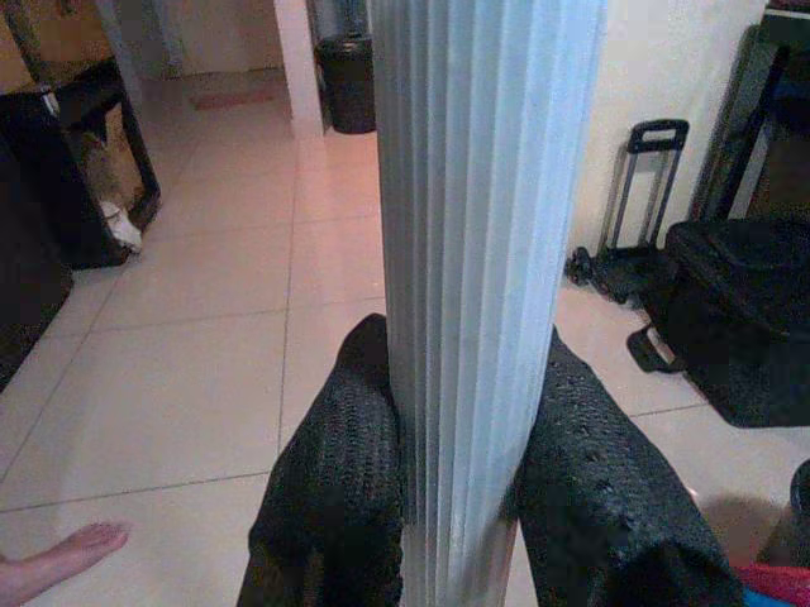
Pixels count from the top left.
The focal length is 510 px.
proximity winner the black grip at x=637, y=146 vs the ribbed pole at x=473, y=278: the ribbed pole
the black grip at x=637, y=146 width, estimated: 7.3 cm
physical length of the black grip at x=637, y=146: 14.4 cm
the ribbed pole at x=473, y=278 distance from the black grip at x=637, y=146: 136.7 cm
